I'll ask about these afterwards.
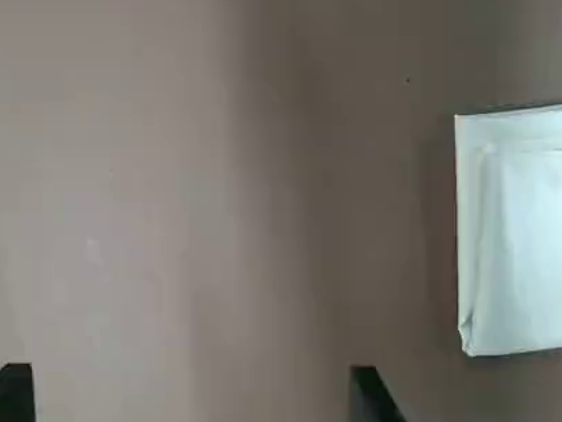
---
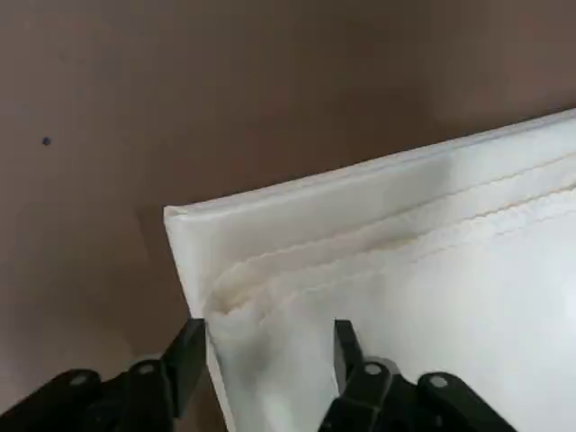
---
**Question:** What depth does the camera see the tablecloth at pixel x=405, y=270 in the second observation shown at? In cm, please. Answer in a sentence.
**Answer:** The camera sees the tablecloth at pixel x=405, y=270 in the second observation shown at a depth of 18.1 cm.

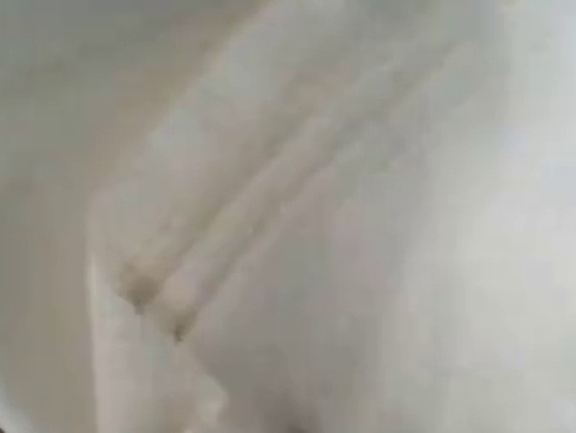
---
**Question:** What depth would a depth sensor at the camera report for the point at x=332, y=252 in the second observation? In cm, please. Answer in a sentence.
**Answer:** The depth of the point at x=332, y=252 in the second observation is 16.7 cm.

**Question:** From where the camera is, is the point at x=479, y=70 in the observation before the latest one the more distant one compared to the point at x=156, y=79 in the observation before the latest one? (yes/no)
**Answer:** Yes

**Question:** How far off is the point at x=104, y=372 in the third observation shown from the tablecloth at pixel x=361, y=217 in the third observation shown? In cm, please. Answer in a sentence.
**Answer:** Going straight from the tablecloth at pixel x=361, y=217 in the third observation shown to the point at x=104, y=372 in the third observation shown covers 8.5 cm.

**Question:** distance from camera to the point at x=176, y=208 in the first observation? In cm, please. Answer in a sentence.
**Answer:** The point at x=176, y=208 in the first observation has a depth from the camera of 52.9 cm.

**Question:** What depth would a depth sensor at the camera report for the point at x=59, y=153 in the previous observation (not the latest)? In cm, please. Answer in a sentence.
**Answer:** Seen from the camera, the point at x=59, y=153 in the previous observation (not the latest) lies at a depth of 15.1 cm.

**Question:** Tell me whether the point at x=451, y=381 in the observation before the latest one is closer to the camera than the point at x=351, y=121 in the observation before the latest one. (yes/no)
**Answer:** Yes

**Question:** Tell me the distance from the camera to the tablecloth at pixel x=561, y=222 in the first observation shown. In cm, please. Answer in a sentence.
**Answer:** The camera is separated from the tablecloth at pixel x=561, y=222 in the first observation shown by 57.4 cm.

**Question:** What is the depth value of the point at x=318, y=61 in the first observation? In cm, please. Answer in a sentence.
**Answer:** The point at x=318, y=61 in the first observation lies at roughly 51.9 cm from the camera.

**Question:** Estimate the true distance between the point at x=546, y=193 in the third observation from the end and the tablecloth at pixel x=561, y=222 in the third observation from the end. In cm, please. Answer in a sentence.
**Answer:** distance from the point at x=546, y=193 in the third observation from the end to the tablecloth at pixel x=561, y=222 in the third observation from the end is roughly 3.5 cm

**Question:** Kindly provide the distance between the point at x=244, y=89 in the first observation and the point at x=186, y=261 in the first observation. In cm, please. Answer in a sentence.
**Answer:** The segment joining the point at x=244, y=89 in the first observation and the point at x=186, y=261 in the first observation has a length of 18.1 cm.

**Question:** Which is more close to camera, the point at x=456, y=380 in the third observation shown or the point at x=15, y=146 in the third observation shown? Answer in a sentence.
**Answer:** Of the point at x=456, y=380 in the third observation shown and the point at x=15, y=146 in the third observation shown, the camera is closer to the point at x=15, y=146 in the third observation shown.

